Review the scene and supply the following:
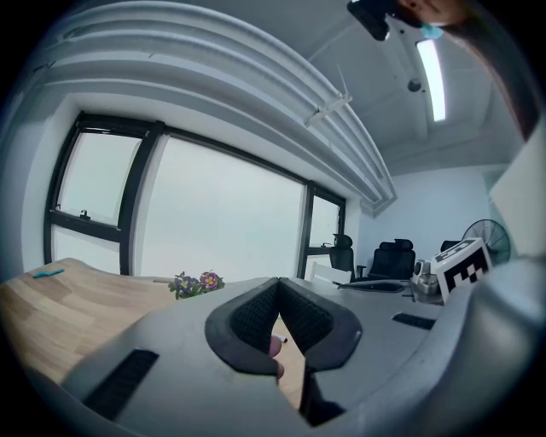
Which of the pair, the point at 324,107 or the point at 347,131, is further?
the point at 347,131

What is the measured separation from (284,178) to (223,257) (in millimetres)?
1032

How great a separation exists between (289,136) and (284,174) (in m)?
0.410

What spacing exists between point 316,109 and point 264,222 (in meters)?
1.074

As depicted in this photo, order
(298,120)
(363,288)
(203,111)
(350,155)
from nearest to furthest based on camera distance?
(363,288), (203,111), (298,120), (350,155)

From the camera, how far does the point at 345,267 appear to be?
1.260 meters

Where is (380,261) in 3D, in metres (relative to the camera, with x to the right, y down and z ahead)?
(1.828, 0.788, 1.806)

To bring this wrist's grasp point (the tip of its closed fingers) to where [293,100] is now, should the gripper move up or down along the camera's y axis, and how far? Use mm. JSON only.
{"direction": "up", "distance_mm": 859}

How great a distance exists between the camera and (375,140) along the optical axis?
2.129m

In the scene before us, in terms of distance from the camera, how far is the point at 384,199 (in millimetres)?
2258

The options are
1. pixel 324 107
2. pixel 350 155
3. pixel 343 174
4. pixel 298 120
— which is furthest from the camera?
pixel 343 174

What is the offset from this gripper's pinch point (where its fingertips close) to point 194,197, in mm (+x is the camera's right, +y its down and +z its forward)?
(-649, -205, 812)

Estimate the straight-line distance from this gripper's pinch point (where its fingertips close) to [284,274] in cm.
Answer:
141.9

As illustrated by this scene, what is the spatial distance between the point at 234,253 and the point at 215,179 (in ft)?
2.168

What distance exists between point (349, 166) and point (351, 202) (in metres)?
0.718

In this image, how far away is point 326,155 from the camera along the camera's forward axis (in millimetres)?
1320

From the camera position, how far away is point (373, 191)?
2018mm

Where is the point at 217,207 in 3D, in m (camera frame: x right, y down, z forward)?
(-0.482, -0.074, 1.023)

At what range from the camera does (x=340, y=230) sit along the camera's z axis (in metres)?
1.965

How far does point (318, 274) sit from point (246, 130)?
51.35 inches

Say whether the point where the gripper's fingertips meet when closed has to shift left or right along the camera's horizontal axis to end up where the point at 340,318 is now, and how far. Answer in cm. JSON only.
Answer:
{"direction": "right", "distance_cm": 2.3}

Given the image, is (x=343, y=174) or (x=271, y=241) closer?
(x=271, y=241)

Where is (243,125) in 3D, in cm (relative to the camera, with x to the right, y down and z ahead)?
(-23.1, -66.7, 80.4)

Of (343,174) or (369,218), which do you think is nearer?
(343,174)

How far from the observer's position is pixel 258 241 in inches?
48.20

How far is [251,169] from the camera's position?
1198mm

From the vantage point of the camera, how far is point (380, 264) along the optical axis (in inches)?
69.59
